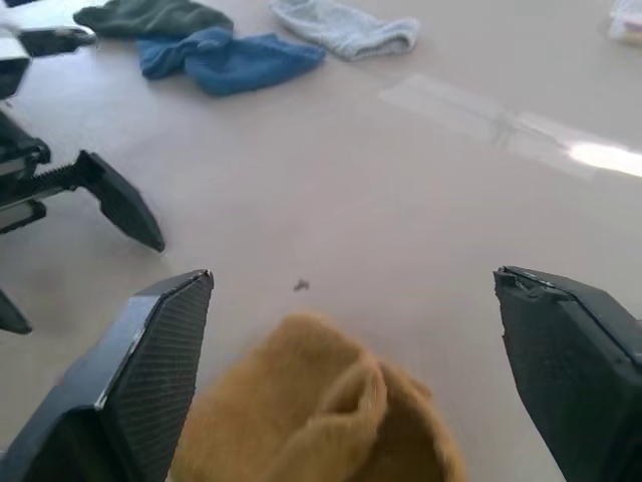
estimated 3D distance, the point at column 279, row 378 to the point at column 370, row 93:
0.249 meters
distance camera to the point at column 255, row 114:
0.312 meters
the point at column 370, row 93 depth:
0.324 meters
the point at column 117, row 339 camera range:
0.066 meters
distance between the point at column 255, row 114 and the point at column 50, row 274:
0.181 meters
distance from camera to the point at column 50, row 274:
0.215 meters
